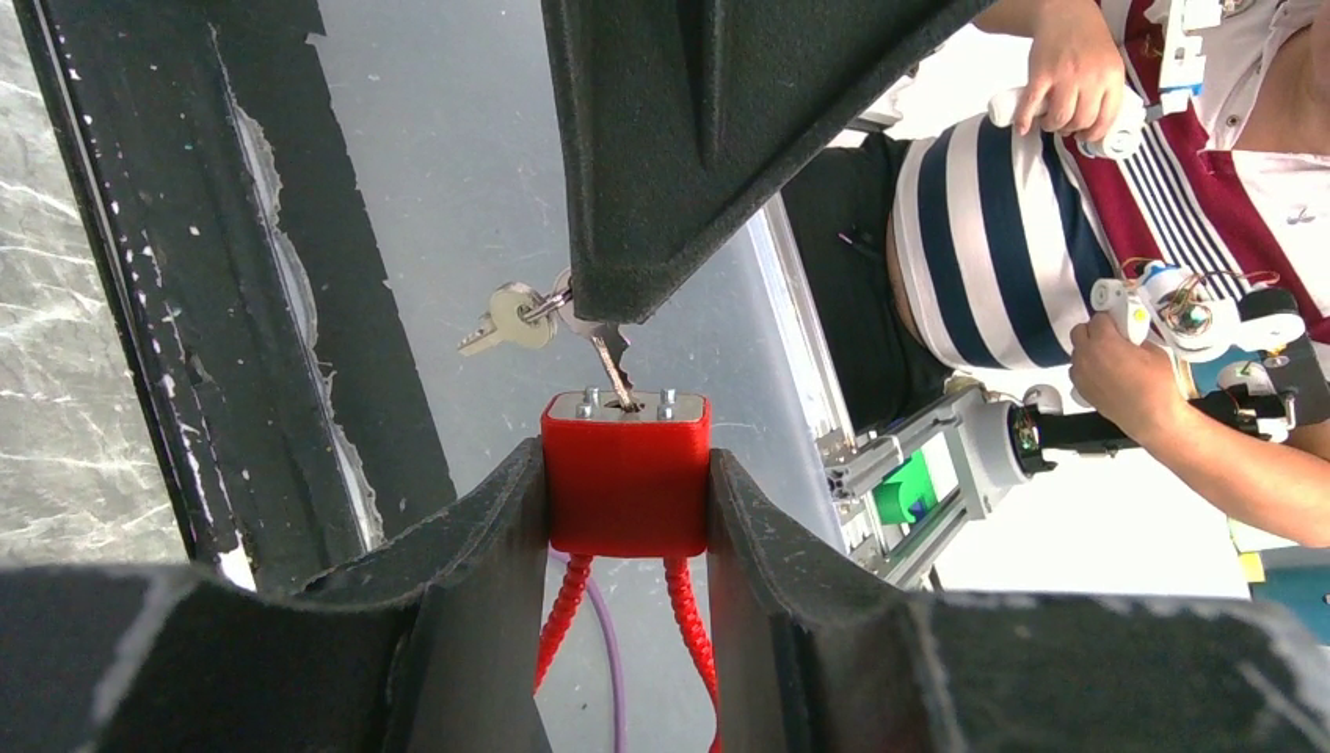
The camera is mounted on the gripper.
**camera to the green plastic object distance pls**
76 cm

